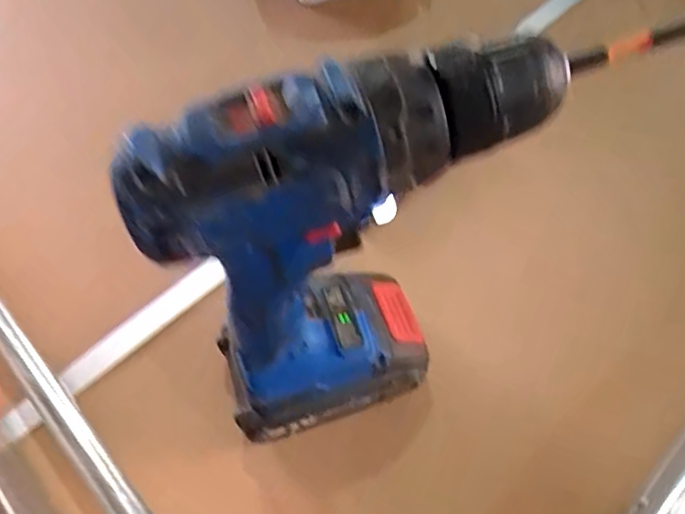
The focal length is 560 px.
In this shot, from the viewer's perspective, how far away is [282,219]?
19.7cm

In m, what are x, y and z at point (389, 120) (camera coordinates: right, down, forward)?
(0.015, -0.043, 0.177)

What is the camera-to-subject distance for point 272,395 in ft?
0.987

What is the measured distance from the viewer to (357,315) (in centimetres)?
31.9

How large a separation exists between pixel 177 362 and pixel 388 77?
0.259 m

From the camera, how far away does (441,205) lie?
1.558 feet

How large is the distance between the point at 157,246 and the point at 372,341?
0.162m

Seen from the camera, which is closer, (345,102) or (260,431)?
(345,102)

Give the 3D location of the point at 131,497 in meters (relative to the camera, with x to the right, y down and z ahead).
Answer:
(-0.113, 0.129, 0.300)

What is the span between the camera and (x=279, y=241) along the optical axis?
213 millimetres

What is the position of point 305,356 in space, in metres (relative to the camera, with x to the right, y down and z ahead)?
(-0.020, 0.054, 0.304)

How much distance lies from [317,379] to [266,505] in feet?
0.271

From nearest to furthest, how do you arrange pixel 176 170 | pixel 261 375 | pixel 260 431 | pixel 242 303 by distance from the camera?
pixel 176 170 < pixel 242 303 < pixel 261 375 < pixel 260 431

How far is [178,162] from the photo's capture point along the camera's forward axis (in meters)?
0.175

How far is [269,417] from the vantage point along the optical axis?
12.33 inches

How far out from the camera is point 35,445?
34.7 cm

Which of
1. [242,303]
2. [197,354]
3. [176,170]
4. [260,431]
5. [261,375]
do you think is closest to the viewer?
[176,170]

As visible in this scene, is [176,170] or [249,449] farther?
[249,449]

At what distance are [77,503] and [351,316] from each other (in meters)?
0.196

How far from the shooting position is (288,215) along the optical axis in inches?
7.71

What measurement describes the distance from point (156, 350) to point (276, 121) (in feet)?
0.798

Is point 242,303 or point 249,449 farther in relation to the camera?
point 249,449

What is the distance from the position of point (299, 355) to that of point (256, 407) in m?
0.041
